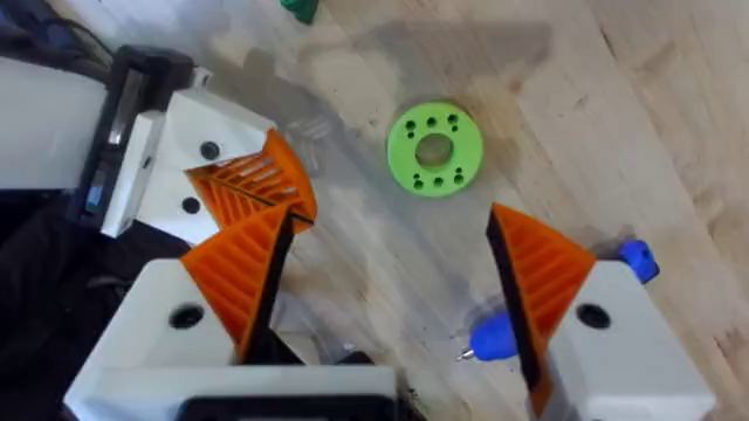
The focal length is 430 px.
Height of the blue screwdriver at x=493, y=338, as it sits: 2 inches
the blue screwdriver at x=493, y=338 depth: 18 inches
